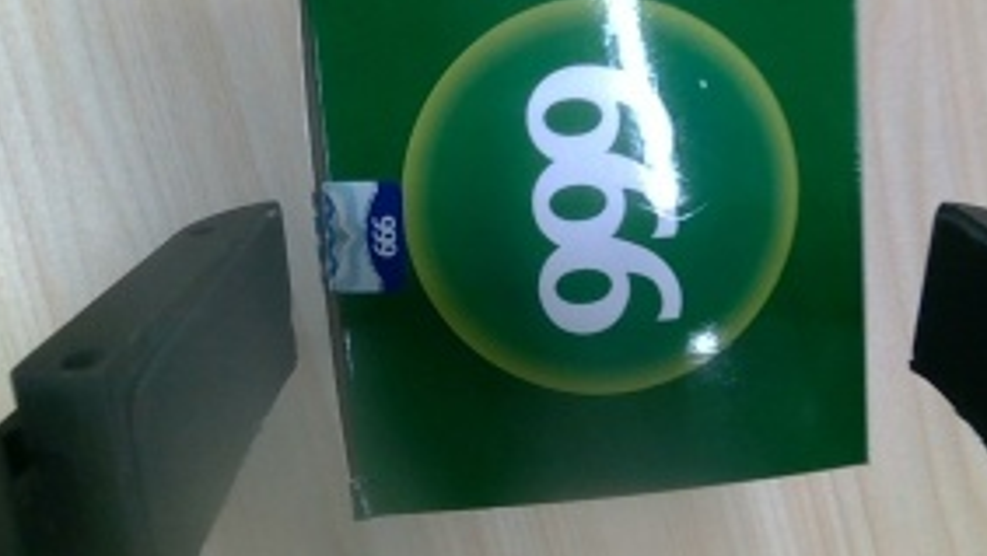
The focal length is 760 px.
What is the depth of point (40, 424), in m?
0.061
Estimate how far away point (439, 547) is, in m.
0.190
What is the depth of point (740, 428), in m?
0.110
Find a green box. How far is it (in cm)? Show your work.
Position in the image: (582, 33)
Opposite edges: (322, 208), (856, 165)
Apparent span = √((856 − 322)² + (208 − 165)²) = 536 px
Physical span ≈ 7.4 cm
Distance = focal length × physical span / apparent span = 760 × 7.4 / 536 = 10.5 cm
